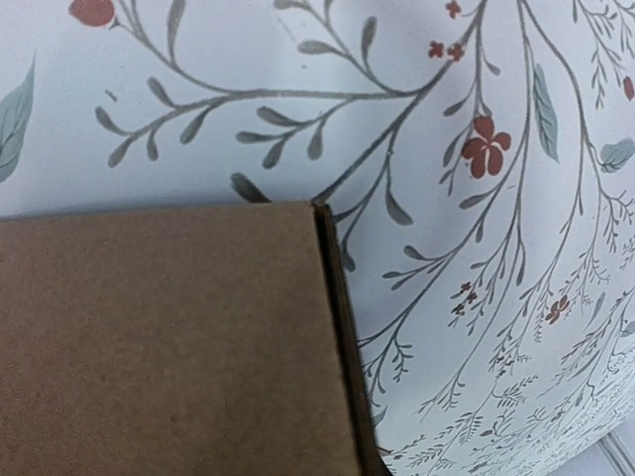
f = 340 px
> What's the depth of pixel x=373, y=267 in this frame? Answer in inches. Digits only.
3.3
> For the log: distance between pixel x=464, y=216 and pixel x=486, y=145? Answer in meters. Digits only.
0.019
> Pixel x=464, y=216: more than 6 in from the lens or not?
nope
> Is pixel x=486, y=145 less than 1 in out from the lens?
nope
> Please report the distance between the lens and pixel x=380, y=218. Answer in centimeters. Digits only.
7.8
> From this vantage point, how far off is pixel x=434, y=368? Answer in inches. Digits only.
4.4
